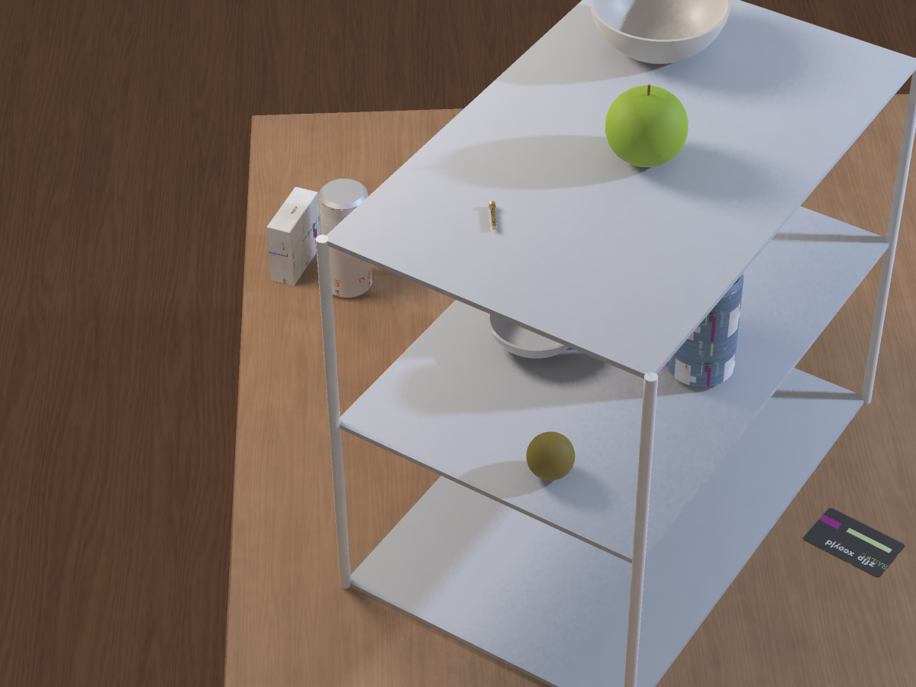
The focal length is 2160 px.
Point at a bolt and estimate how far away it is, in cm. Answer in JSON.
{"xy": [493, 216], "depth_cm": 181.6}
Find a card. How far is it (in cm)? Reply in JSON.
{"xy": [854, 542], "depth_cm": 212.8}
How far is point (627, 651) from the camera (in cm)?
189.2
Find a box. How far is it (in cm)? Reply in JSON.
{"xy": [294, 236], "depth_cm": 238.8}
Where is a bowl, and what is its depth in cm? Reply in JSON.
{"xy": [660, 27], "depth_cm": 202.5}
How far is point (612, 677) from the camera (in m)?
2.000
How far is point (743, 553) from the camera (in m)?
2.113
